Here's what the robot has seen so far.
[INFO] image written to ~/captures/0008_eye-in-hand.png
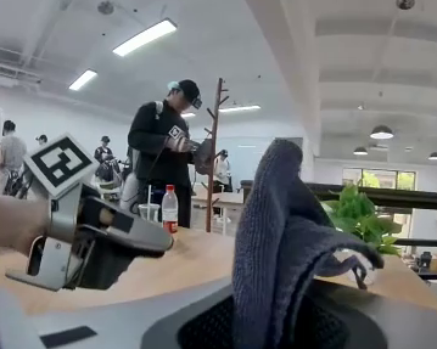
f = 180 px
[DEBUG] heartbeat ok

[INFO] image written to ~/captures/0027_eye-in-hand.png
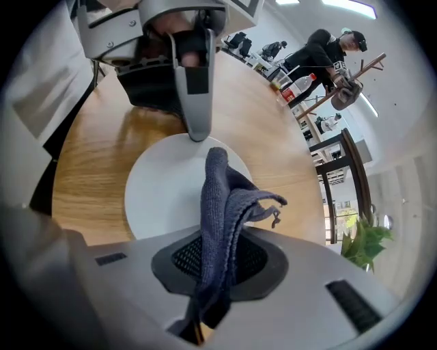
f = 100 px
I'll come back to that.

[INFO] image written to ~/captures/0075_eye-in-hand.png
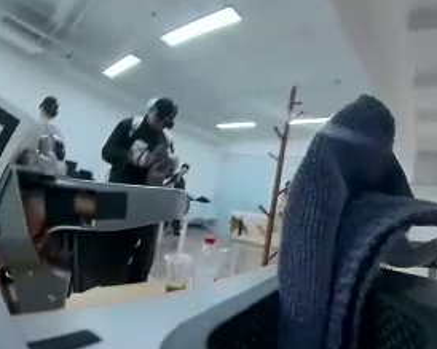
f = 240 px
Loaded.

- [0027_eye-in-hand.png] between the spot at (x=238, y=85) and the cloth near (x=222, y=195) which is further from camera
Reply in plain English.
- My answer is the spot at (x=238, y=85).
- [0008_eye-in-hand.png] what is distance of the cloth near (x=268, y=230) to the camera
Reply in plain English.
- Approximately 0.08 meters.
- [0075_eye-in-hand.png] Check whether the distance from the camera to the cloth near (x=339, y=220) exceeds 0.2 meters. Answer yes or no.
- no
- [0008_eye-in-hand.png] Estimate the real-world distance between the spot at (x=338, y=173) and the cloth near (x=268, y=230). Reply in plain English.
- ~6.74 meters
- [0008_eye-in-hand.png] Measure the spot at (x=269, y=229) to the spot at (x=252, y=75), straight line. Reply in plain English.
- Approximately 4.70 meters.
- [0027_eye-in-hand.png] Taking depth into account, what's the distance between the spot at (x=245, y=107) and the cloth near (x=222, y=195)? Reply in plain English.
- About 0.24 meters apart.
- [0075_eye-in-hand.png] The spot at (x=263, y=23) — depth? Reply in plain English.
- Roughly 3.04 meters from the viewpoint.
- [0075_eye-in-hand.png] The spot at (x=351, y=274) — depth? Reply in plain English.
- 0.07 meters, roughly.
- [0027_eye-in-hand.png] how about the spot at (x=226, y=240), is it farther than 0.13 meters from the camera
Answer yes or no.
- no
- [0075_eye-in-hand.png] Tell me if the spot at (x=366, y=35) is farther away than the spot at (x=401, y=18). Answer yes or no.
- no
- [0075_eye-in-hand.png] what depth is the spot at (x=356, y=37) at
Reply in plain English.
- Roughly 1.14 meters.
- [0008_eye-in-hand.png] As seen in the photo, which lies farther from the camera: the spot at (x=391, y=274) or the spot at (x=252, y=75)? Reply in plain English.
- The spot at (x=252, y=75) sits farther back.
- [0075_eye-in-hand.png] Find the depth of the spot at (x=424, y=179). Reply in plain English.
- 4.56 meters, roughly.
